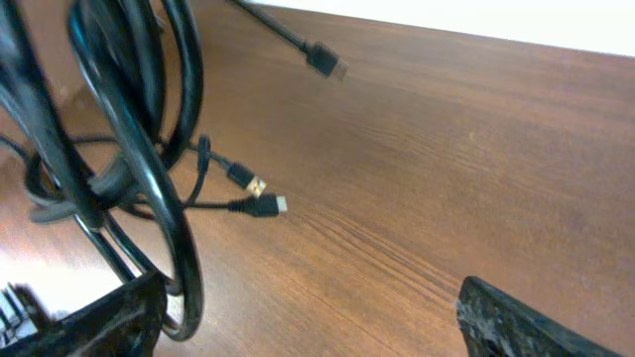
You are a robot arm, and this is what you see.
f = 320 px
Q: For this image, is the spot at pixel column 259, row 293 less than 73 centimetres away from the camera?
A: yes
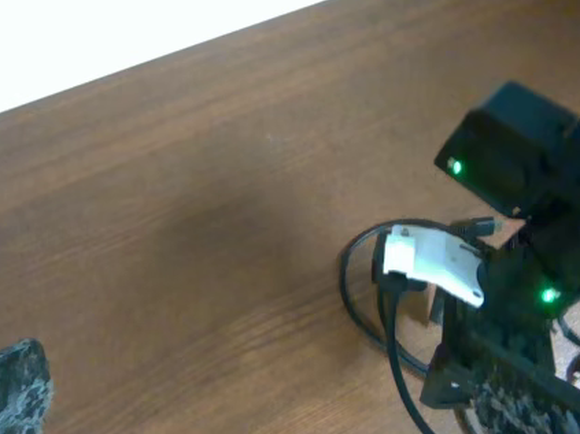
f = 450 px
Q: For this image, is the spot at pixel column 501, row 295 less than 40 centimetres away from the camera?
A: yes
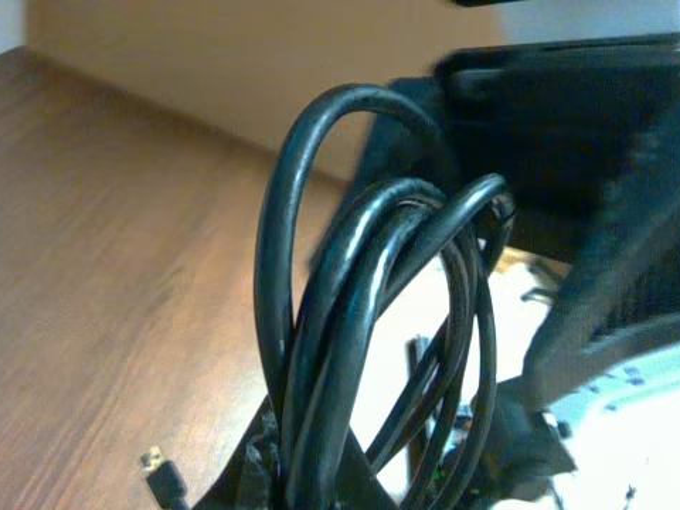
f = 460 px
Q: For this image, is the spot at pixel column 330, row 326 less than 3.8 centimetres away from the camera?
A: no
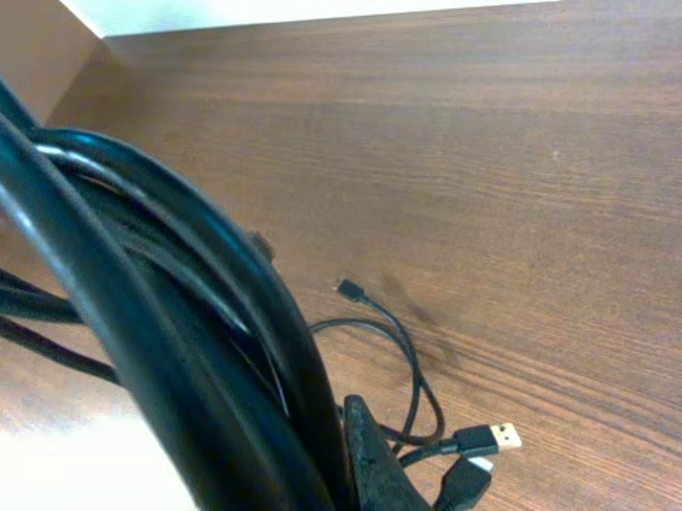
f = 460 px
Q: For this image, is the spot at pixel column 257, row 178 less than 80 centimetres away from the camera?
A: yes
